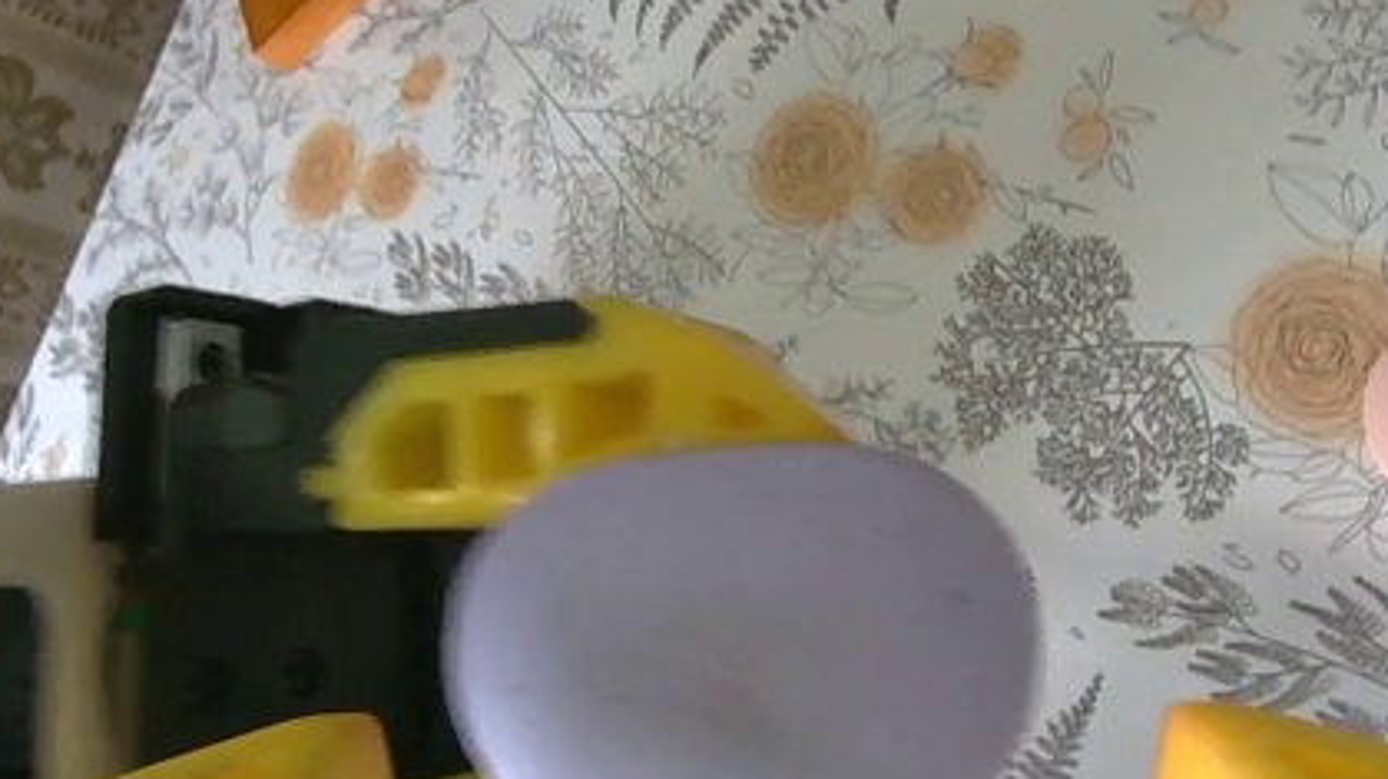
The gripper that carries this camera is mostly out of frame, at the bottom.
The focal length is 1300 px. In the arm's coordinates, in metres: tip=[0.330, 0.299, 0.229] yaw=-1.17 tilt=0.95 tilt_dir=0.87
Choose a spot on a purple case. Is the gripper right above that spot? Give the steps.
Purple case: at (733, 648)
Spot straight below the gripper: (966, 773)
Offset right in the picture ≈ -0.019 m
Offset up in the picture ≈ 0.011 m
Picture right, in the arm's axes = (cos(yaw), sin(yaw)) = (cos(-1.17), sin(-1.17)) = (0.390, -0.921)
Picture up, in the arm's axes = (-sin(yaw), cos(yaw)) = (0.921, 0.390)
Move = offset right × picture right + offset up × picture up = -0.019 × (0.390, -0.921) + 0.011 × (0.921, 0.390) = (0.003, 0.022) m
Target = tip + move = (0.330, 0.299) + (0.003, 0.022) = (0.333, 0.321) m
Distance to move = √(0.003² + 0.022²) = 0.022 m
Lined up (within 0.02 m)? 0.022 ≥ 0.02, so no
